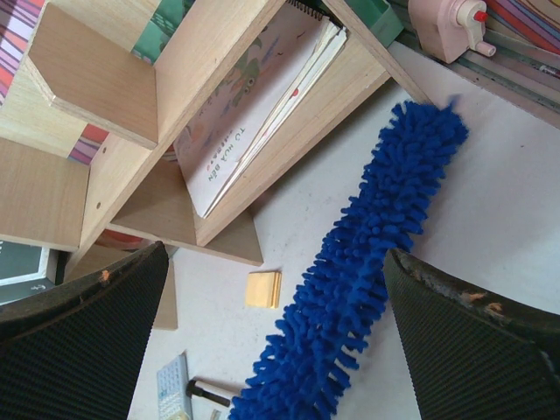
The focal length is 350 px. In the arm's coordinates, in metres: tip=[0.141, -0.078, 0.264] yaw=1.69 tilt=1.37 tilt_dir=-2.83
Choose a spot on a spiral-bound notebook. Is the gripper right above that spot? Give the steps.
Spiral-bound notebook: pixel (296, 47)
Going straight down, the gripper lands at: (473, 315)
Offset right in the picture: about -0.079 m
Offset up in the picture: about 0.279 m
Picture right, in the arm's axes = (cos(yaw), sin(yaw)) = (cos(1.69), sin(1.69)) = (-0.119, 0.993)
Picture up, in the arm's axes = (-sin(yaw), cos(yaw)) = (-0.993, -0.119)
Move = offset right * picture right + offset up * picture up = -0.079 * (-0.119, 0.993) + 0.279 * (-0.993, -0.119) = (-0.268, -0.112) m
Target = tip + move = (0.141, -0.078) + (-0.268, -0.112) = (-0.127, -0.190) m
Distance to move = sqrt((-0.268)^2 + (-0.112)^2) = 0.290 m
Lined up (within 0.02 m)? 0.290 >= 0.02, so no
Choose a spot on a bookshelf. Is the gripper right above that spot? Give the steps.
Bookshelf: pixel (59, 205)
Going straight down, the gripper lands at: (473, 315)
Offset right in the picture: about -0.360 m
Offset up in the picture: about 0.134 m
Picture right, in the arm's axes = (cos(yaw), sin(yaw)) = (cos(1.69), sin(1.69)) = (-0.119, 0.993)
Picture up, in the arm's axes = (-sin(yaw), cos(yaw)) = (-0.993, -0.119)
Move = offset right * picture right + offset up * picture up = -0.360 * (-0.119, 0.993) + 0.134 * (-0.993, -0.119) = (-0.090, -0.373) m
Target = tip + move = (0.141, -0.078) + (-0.090, -0.373) = (0.051, -0.451) m
Distance to move = sqrt((-0.090)^2 + (-0.373)^2) = 0.384 m
Lined up (within 0.02 m)? 0.384 >= 0.02, so no
